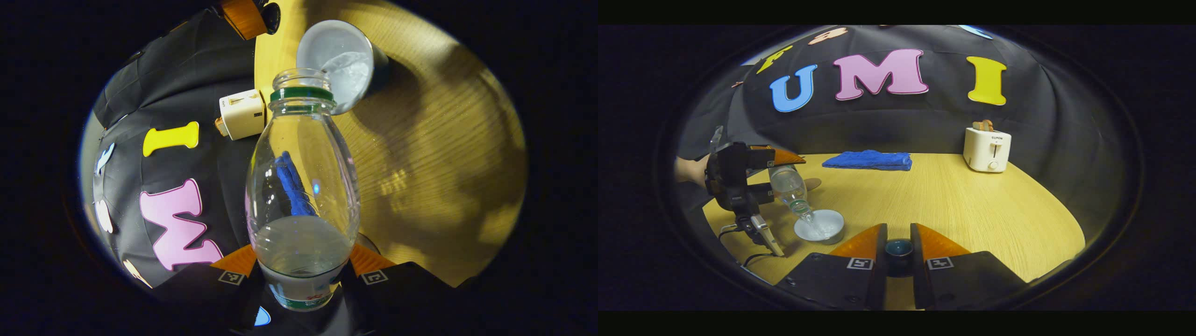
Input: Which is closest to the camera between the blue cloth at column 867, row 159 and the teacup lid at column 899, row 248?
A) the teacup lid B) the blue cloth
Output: A
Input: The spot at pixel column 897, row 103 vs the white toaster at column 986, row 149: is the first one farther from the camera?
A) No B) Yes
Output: B
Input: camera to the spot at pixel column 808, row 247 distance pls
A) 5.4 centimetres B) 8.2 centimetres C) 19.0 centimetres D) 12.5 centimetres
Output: C
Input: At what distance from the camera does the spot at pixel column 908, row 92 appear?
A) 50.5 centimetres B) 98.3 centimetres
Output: A
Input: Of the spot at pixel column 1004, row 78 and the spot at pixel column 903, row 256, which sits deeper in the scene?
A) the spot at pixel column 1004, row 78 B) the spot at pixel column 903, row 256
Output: A
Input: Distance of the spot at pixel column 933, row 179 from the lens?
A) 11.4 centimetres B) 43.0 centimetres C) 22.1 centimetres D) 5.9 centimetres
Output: B
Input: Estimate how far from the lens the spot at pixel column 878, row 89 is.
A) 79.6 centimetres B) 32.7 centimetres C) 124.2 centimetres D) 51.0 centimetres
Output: D
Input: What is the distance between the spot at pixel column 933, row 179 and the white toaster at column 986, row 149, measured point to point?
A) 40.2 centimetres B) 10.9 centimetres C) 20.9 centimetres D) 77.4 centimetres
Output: C
